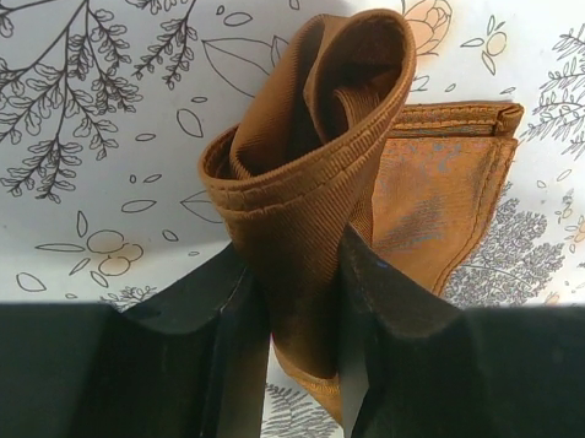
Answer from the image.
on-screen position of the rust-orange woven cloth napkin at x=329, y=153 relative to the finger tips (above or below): above
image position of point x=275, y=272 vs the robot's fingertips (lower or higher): lower
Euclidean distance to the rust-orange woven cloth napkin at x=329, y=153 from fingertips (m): 0.061
